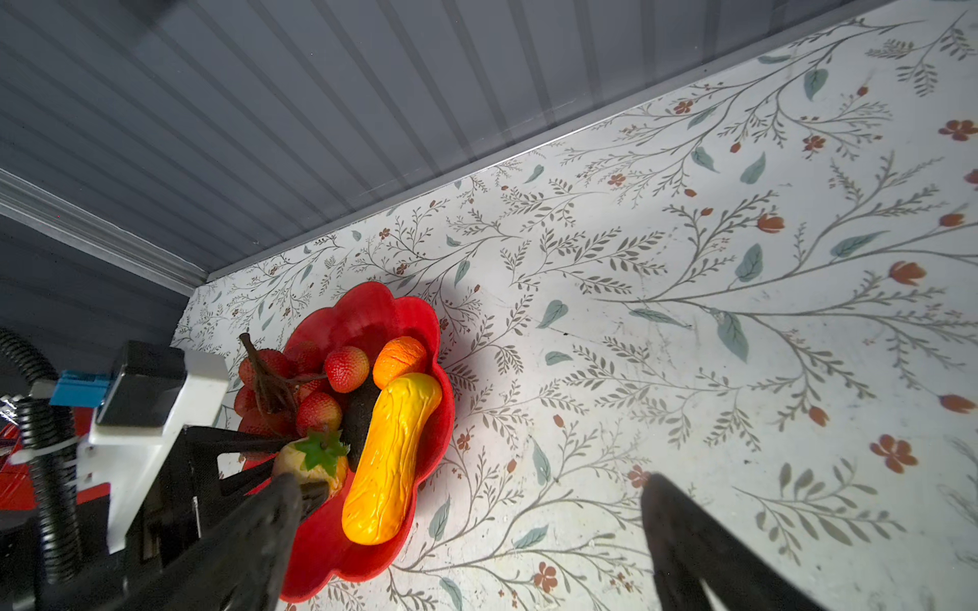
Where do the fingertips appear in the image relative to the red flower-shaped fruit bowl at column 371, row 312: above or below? Below.
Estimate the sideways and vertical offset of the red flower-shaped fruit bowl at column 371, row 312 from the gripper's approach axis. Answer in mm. 107 millimeters left, 95 millimeters down.
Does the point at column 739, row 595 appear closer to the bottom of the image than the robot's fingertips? Yes.
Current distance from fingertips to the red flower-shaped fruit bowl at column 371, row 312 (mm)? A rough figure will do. About 304 millimeters.
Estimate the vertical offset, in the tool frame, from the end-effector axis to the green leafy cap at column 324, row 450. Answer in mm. 127 millimeters down.
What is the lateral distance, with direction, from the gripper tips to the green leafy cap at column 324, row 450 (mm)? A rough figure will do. 109 millimeters left.
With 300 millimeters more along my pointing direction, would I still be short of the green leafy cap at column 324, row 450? No.
